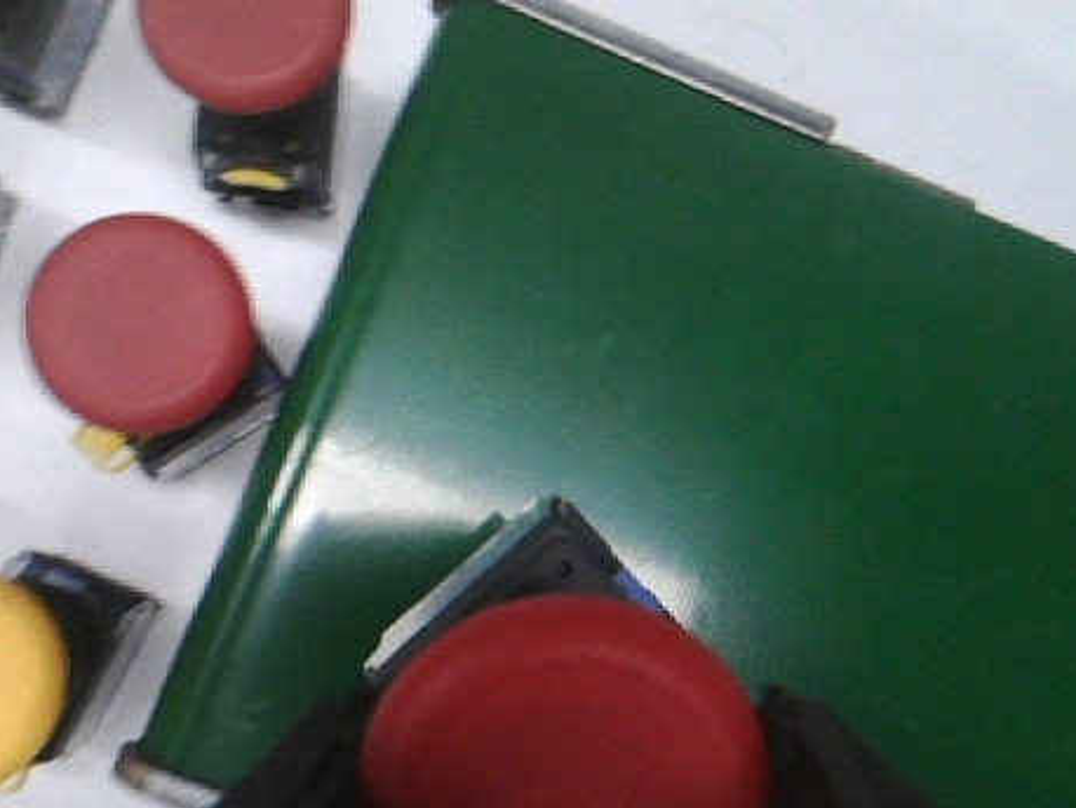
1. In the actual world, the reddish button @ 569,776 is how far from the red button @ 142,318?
About 13.1 cm apart.
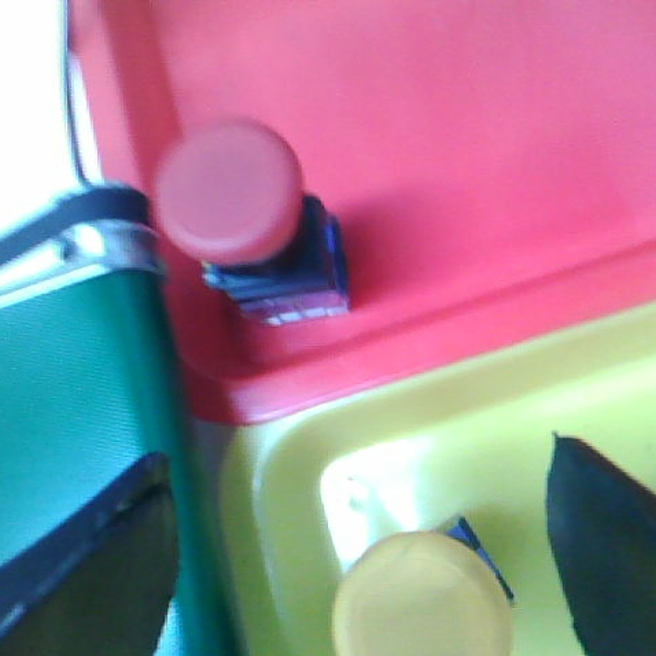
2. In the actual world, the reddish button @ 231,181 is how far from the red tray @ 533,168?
About 12.2 cm apart.
